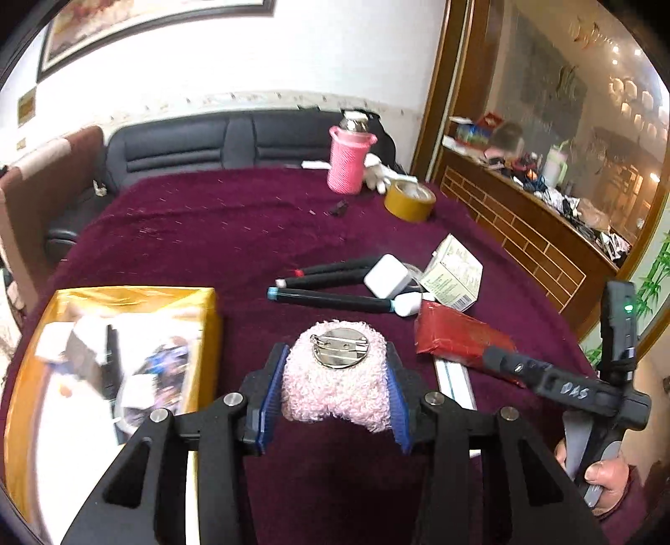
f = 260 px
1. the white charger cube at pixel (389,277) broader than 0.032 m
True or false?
True.
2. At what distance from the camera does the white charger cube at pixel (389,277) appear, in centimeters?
Close to 30.9 cm.
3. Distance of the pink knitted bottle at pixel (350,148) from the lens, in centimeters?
49.3 cm.
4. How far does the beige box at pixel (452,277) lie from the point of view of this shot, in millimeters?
Estimated at 296 mm.
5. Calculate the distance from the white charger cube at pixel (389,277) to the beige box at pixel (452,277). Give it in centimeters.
8.1 cm or so.
